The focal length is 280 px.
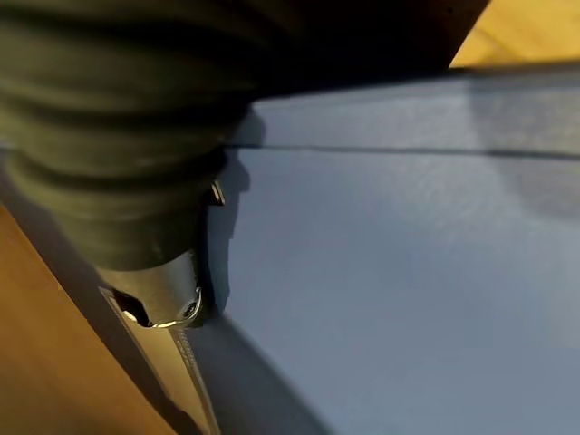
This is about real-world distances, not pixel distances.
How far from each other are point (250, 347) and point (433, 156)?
91mm

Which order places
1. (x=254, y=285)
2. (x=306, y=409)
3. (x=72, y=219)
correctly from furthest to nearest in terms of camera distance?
(x=306, y=409), (x=254, y=285), (x=72, y=219)

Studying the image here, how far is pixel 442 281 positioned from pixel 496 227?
0.037 ft

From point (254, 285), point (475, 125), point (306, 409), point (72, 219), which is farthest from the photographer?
point (306, 409)

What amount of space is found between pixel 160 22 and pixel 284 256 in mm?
49

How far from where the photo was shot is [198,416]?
0.198 m

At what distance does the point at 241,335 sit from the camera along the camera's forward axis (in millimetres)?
106

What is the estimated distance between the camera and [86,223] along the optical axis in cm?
6.1

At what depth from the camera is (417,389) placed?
6.1cm

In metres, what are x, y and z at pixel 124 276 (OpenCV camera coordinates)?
(-0.040, 0.012, 0.075)

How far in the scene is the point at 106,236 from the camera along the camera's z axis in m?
0.064

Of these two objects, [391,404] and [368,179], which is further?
[391,404]

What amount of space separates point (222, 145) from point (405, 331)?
2.08 inches

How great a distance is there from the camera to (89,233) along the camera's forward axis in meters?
0.064

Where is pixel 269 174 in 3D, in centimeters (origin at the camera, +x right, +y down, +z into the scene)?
(-0.2, -1.2, 6.1)

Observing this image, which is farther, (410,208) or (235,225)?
(235,225)

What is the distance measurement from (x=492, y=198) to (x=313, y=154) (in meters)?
0.028

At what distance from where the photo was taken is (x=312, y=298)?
0.222 feet

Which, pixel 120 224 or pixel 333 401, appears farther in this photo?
pixel 333 401

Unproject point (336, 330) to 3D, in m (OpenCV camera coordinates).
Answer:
(0.014, 0.023, 0.068)

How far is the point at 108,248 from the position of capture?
6.7 cm

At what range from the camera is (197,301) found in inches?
4.22

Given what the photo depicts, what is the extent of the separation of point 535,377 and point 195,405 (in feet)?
0.636
